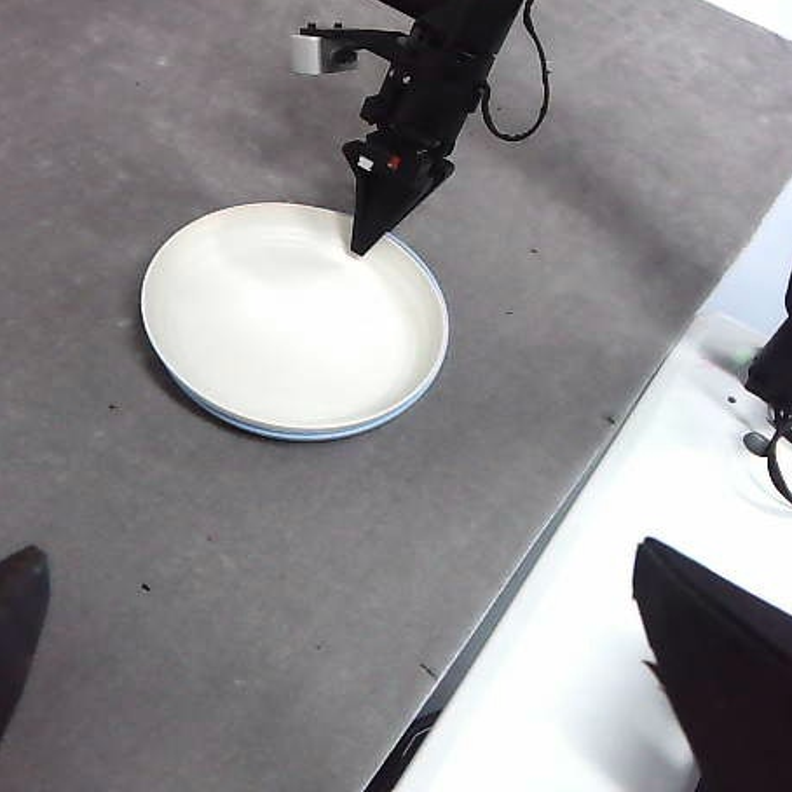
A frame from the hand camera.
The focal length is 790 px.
Q1. In this picture, the blue plate at pixel column 299, row 431 is left of the gripper or right? Tell me briefly.
A1. From what I can see, left.

Q2. Is 32 inches more than the distance from the fingertips to the white plate at pixel column 286, row 314? Return a boolean.
A2. True

Q3. Moving forward 30 inches along where it's aimed, does the hand stay short of the blue plate at pixel column 299, row 431? Return a boolean.
A3. False

